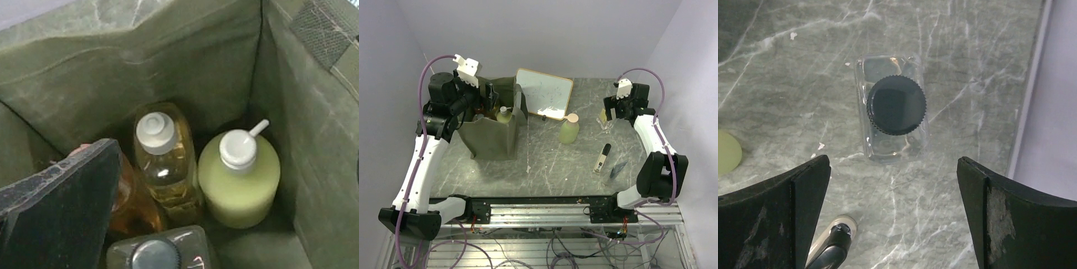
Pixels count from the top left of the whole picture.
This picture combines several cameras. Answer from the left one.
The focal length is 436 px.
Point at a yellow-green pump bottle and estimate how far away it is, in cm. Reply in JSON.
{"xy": [240, 181], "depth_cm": 37.9}
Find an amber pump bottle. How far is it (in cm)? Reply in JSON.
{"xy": [134, 208], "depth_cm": 34.8}
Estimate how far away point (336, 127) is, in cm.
28.9
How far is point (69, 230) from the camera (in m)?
0.108
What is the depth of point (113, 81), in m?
0.318
